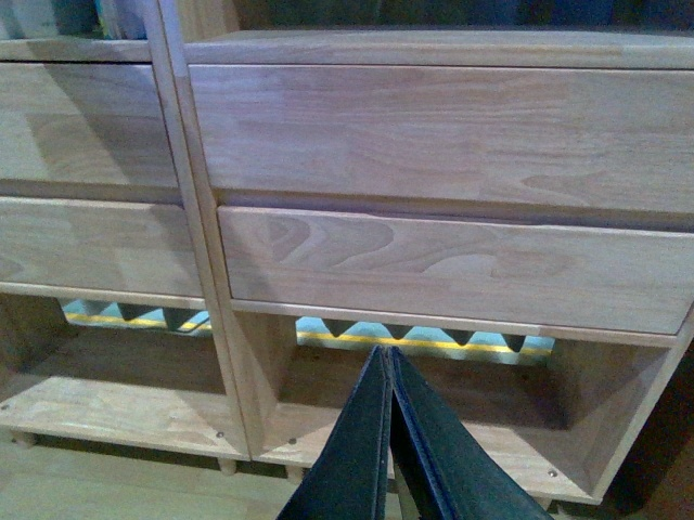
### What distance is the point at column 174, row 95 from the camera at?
I'd estimate 42.5 cm.

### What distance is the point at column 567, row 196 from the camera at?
I'd estimate 42.3 cm.

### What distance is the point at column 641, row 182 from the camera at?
I'd estimate 40.2 cm.

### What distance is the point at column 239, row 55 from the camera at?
I'd estimate 40.1 cm.

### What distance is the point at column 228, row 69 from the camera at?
I'd estimate 40.7 cm.

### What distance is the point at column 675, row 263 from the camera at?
I'd estimate 44.4 cm.

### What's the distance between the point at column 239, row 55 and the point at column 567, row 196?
Looks like 34.4 cm.

